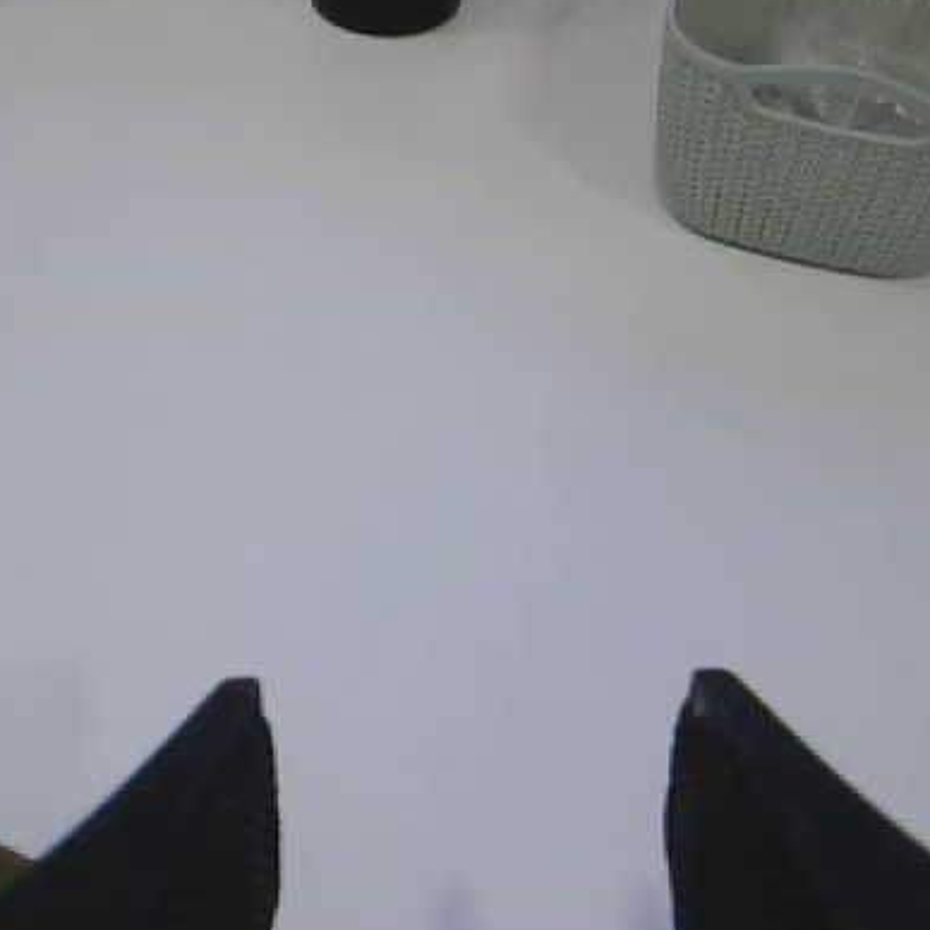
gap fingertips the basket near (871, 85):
0.371 metres
